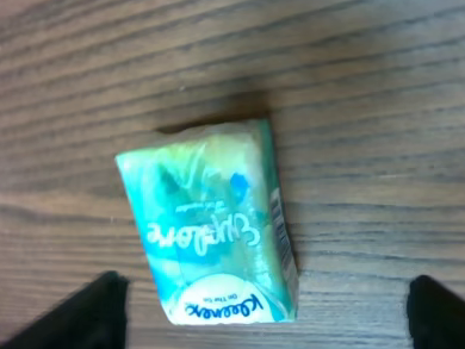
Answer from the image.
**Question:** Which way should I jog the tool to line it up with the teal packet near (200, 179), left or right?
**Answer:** left

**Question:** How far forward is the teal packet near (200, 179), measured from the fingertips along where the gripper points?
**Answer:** 1.7 inches

